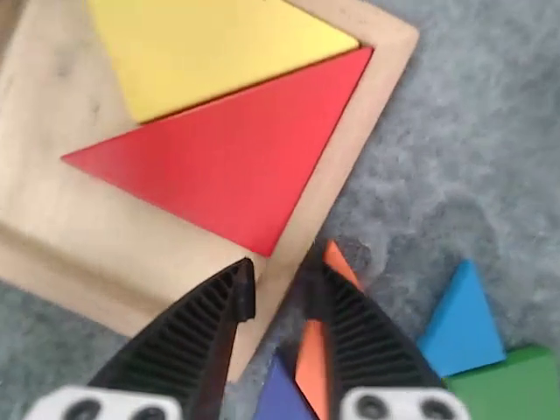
nearer the camera, the surface at (276, 339) or the surface at (181, 65) = surface at (181, 65)
the surface at (66, 141) range from camera (mm) = 125
the surface at (340, 91) depth estimate (mm) = 118
the surface at (529, 199) z distance from camera (mm) = 128
viewer distance to the surface at (222, 374) (mm) = 96
the surface at (512, 381) distance to camera (mm) = 129
